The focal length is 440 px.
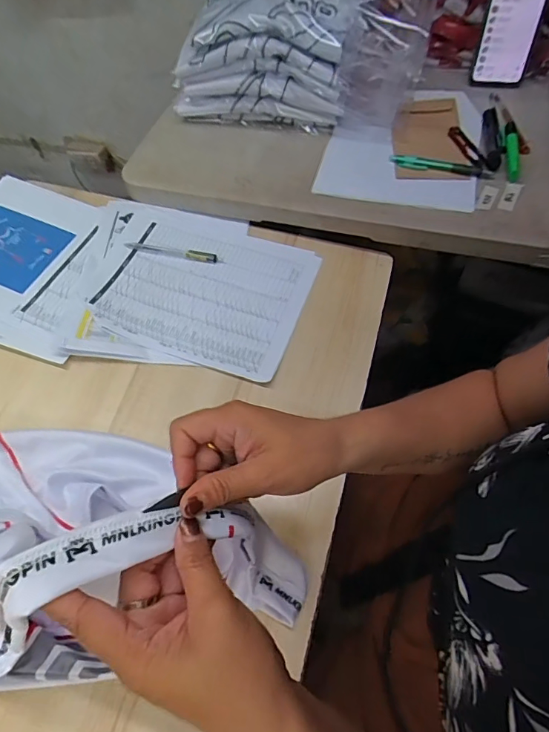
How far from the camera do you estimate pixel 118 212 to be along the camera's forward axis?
2.175ft

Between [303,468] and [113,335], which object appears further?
[113,335]

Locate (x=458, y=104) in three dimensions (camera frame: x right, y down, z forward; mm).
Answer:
(290, -411, 691)

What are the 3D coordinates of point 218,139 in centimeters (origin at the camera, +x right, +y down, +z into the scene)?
(-8.8, -35.5, 69.1)

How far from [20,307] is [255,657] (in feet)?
1.746

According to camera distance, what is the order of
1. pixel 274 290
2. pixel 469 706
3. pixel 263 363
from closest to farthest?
pixel 469 706 → pixel 263 363 → pixel 274 290

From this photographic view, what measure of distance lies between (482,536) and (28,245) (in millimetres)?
665

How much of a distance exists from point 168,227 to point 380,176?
0.314 metres

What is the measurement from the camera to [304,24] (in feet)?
2.000

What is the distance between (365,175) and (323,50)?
18.1 centimetres

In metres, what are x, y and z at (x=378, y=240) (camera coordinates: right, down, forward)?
(0.142, -0.171, 0.600)

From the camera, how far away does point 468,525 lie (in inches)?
12.23

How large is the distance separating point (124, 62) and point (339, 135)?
77.0cm

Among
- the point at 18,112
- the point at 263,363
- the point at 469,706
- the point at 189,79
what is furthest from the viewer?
the point at 18,112

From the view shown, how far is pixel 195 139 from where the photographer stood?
2.316 feet

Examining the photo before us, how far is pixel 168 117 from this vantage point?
72.3 centimetres

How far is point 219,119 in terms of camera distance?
2.339 ft

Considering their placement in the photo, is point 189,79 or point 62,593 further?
point 189,79

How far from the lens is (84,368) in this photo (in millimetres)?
535

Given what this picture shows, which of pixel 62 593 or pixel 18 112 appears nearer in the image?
pixel 62 593

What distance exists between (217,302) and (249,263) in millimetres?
81

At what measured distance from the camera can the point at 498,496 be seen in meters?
0.287

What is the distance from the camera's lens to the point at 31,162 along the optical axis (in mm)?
1567
